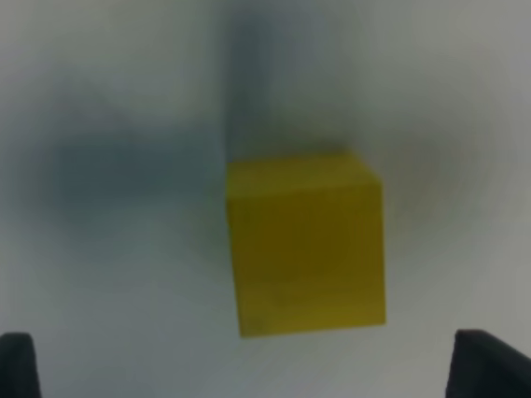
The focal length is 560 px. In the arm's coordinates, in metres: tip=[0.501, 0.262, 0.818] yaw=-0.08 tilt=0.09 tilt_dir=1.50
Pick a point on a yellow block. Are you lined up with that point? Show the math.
Yellow block: at (305, 221)
Spot straight below the gripper: (249, 287)
Error right in the picture: about 0.016 m
Error up in the picture: about 0.018 m
Picture right, in the arm's axes = (cos(yaw), sin(yaw)) = (cos(-0.08), sin(-0.08)) = (0.997, -0.080)
Picture up, in the arm's axes = (-sin(yaw), cos(yaw)) = (0.080, 0.997)
Move = error right * picture right + error up * picture up = 0.016 * (0.997, -0.080) + 0.018 * (0.080, 0.997) = (0.017, 0.017) m
New position = tip + move = (0.501, 0.262) + (0.017, 0.017) = (0.518, 0.279) m
Length of the move = sqrt(0.017^2 + 0.017^2) = 0.024 m
Lined up (within 0.02 m)? 0.024 >= 0.02, so no
